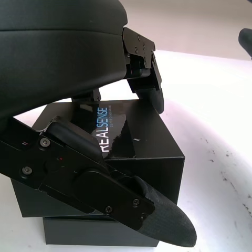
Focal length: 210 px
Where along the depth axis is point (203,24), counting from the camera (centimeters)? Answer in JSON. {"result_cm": 51.3}
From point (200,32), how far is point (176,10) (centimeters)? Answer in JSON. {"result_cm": 8.4}
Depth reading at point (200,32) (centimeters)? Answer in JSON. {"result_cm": 52.5}
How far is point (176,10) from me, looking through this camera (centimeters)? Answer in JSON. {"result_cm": 49.1}
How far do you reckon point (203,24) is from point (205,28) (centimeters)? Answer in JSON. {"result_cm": 1.2}
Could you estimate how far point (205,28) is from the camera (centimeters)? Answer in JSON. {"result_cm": 51.9}
